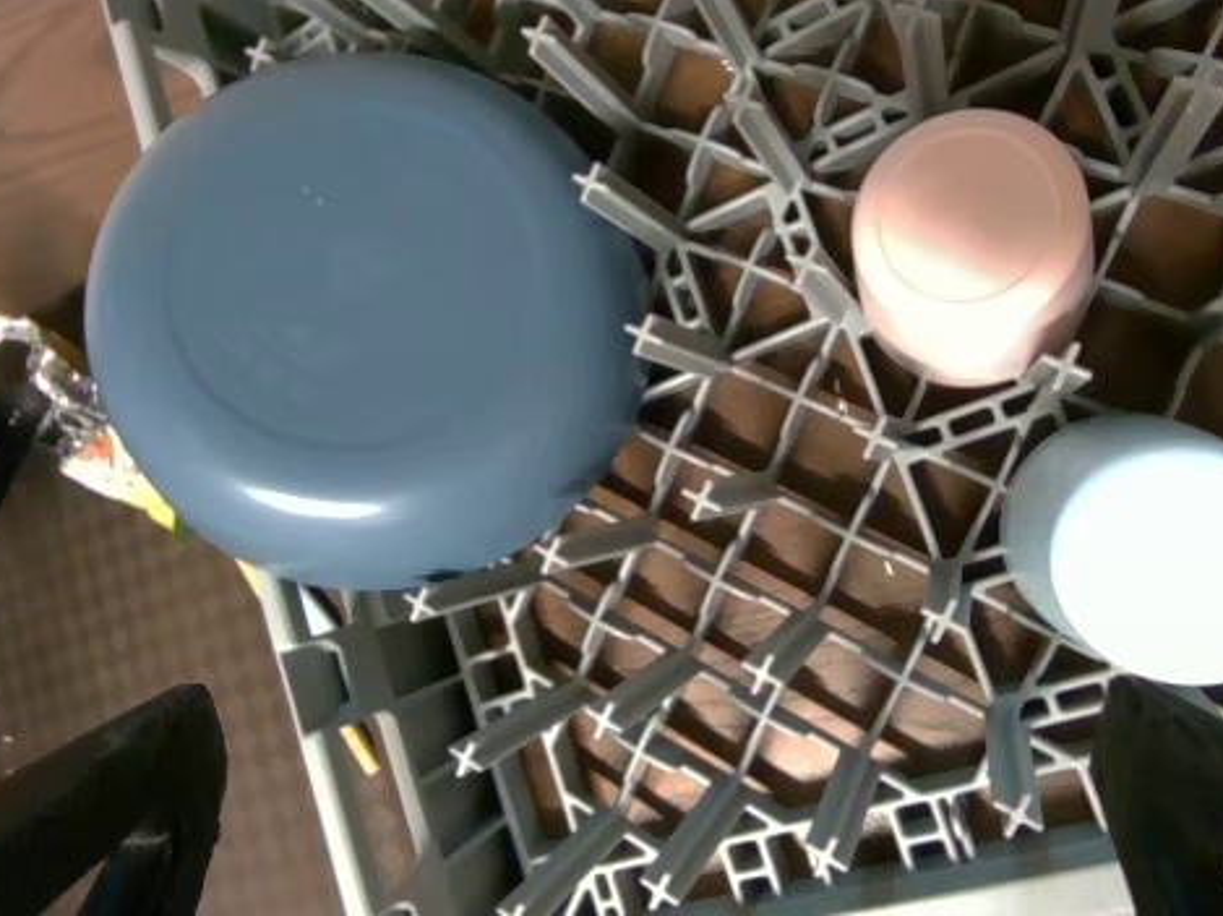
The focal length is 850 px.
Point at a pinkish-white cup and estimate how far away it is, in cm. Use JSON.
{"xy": [971, 225], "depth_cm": 20.9}
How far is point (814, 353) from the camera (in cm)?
32.3
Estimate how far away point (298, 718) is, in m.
0.29
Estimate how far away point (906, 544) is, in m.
0.31
